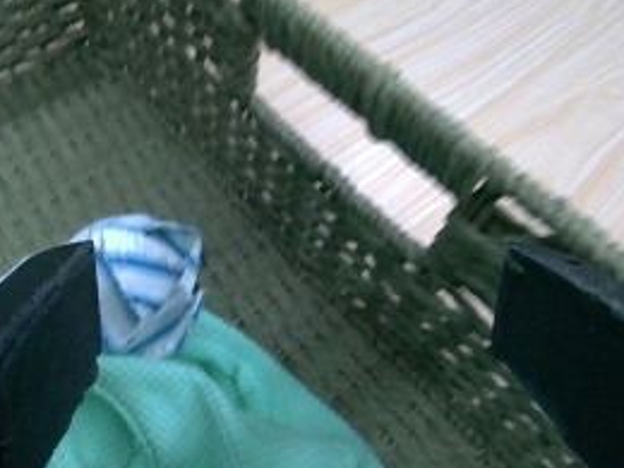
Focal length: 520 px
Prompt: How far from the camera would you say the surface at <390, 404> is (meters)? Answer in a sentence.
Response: I'd estimate 0.205 metres.

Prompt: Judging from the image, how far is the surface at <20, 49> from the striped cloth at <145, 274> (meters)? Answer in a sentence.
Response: They're about 0.182 metres apart.

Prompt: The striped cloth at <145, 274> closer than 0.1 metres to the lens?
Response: no

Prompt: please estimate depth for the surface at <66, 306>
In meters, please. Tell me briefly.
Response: 0.079 metres.

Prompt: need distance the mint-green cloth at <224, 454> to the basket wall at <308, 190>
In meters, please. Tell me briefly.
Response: Around 0.094 metres, point to point.

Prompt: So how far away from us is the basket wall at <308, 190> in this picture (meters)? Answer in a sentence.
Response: Its depth is about 0.192 metres.

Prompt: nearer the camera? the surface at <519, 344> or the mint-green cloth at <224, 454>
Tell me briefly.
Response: The surface at <519, 344>, it seems.

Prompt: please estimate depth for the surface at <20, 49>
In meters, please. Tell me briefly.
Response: Close to 0.260 metres.

